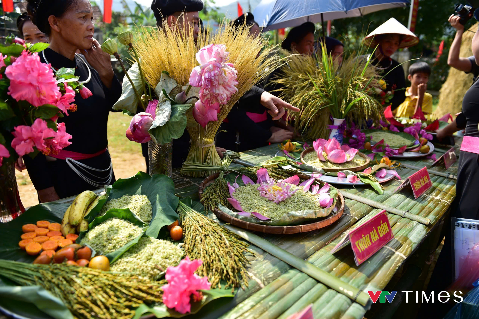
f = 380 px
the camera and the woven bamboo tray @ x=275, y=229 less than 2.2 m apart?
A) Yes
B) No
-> A) Yes
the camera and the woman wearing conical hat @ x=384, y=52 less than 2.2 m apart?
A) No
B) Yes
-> A) No
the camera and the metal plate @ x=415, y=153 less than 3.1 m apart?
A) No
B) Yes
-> B) Yes
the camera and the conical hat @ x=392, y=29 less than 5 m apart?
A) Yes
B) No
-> A) Yes
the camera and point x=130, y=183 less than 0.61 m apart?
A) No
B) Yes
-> A) No
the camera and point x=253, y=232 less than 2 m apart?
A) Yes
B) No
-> A) Yes
